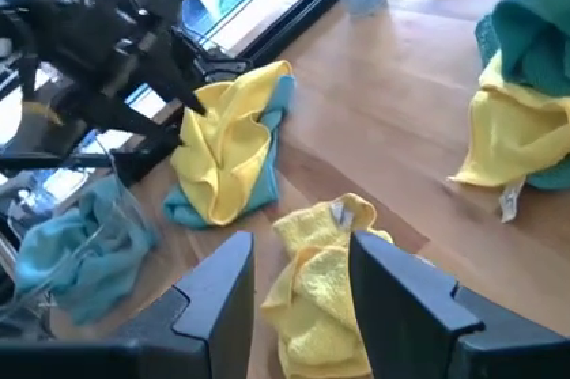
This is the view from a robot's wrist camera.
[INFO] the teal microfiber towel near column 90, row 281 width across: 13.2 cm
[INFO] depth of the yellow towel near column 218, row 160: 54.3 cm
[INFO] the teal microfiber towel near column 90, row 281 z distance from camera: 50.0 cm
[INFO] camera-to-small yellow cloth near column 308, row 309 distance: 32.3 cm
